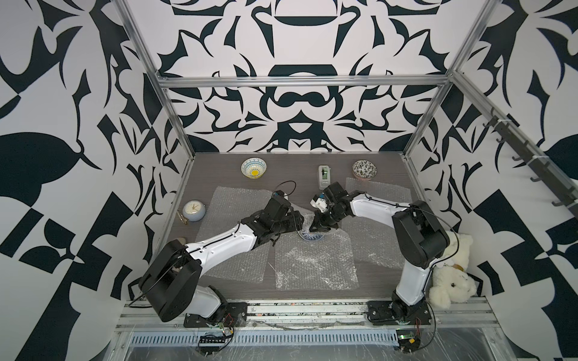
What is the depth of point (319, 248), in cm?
88.9
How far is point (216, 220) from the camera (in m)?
0.982
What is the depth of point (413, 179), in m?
1.167
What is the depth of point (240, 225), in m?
0.603
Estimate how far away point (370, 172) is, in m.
1.121
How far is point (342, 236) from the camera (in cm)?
91.3
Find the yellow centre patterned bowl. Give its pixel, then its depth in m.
(252, 168), 1.143 m
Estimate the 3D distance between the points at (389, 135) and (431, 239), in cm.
79.7
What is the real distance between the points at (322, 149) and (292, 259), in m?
0.630
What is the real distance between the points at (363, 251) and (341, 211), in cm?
26.6
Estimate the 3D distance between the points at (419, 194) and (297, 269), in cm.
69.0
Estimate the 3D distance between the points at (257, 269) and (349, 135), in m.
0.787
